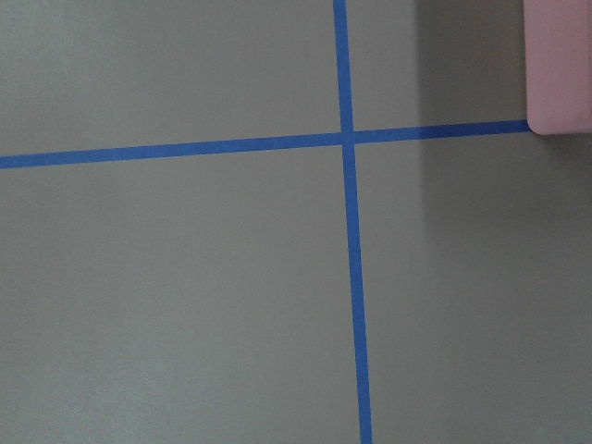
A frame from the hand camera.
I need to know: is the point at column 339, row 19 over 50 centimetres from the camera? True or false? false
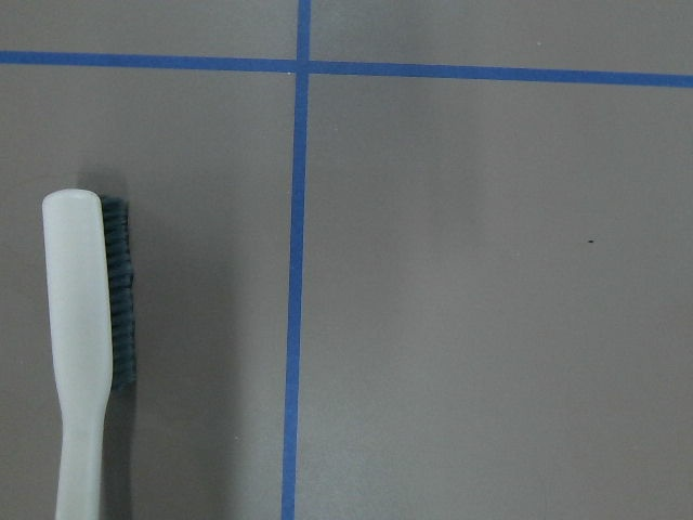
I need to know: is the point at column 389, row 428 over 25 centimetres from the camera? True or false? true
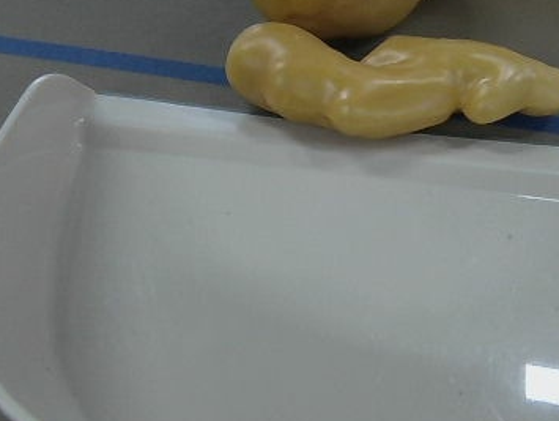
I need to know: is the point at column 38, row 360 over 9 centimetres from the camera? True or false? true
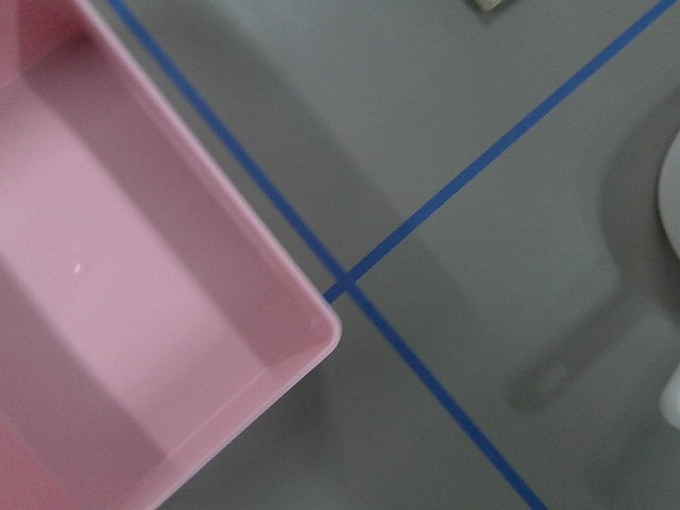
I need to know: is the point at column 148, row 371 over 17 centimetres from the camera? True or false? true
